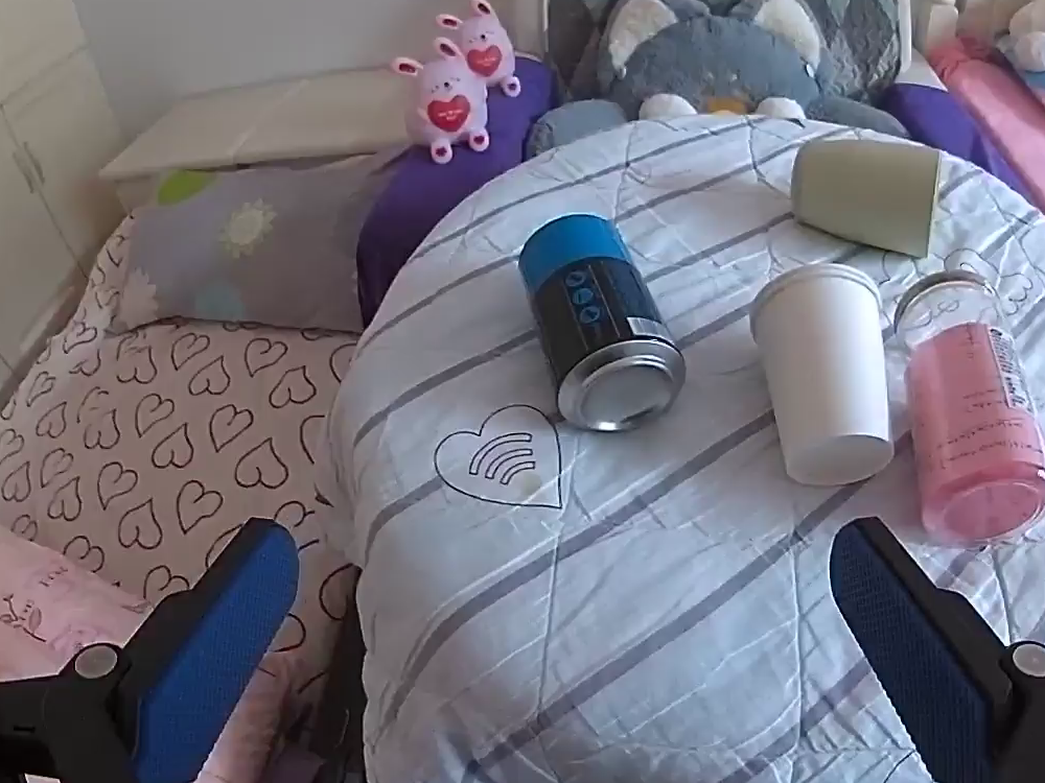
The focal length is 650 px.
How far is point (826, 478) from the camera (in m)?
0.291
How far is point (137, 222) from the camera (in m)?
1.166
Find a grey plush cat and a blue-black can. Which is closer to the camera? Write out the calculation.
Grey plush cat: at (720, 65), depth: about 96.7 cm
Blue-black can: at (599, 319), depth: about 30.9 cm
Compare the depths: 30.9 < 96.7
Answer: blue-black can
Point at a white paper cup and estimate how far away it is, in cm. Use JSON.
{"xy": [822, 376], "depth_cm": 28.2}
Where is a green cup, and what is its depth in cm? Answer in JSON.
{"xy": [867, 195], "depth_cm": 39.6}
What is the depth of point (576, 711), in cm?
23.6
